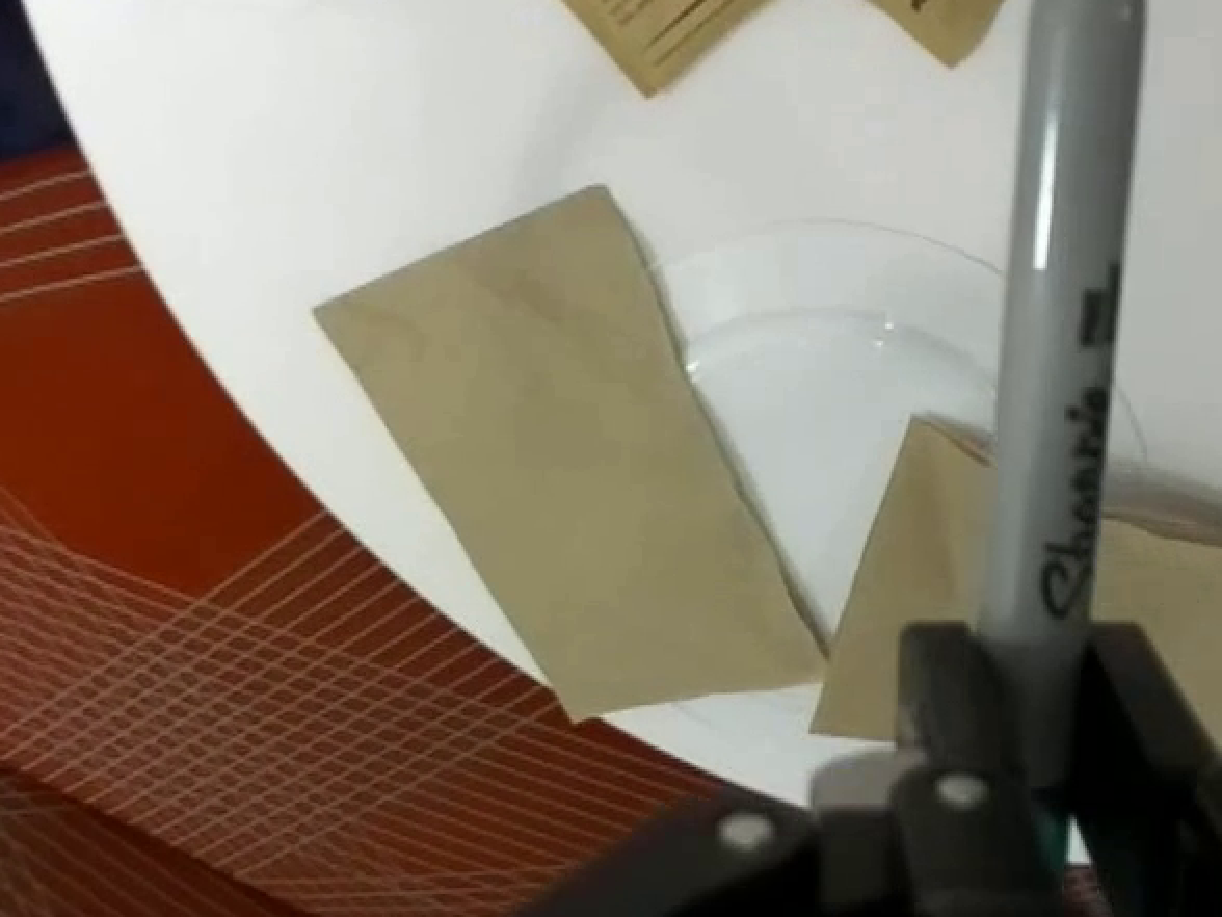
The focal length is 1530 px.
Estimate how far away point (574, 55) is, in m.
0.41
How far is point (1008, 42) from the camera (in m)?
0.38
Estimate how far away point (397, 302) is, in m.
0.46
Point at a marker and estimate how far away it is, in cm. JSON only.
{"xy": [1087, 19], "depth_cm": 14.1}
